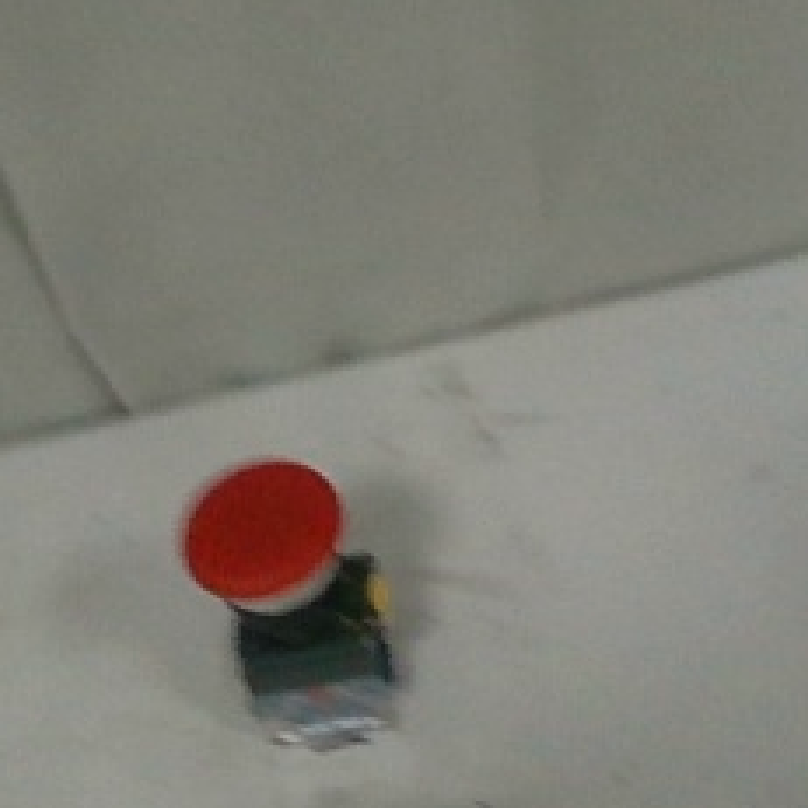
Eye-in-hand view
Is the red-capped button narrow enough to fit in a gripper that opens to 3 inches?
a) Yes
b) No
a
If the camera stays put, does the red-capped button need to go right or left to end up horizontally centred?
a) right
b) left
a
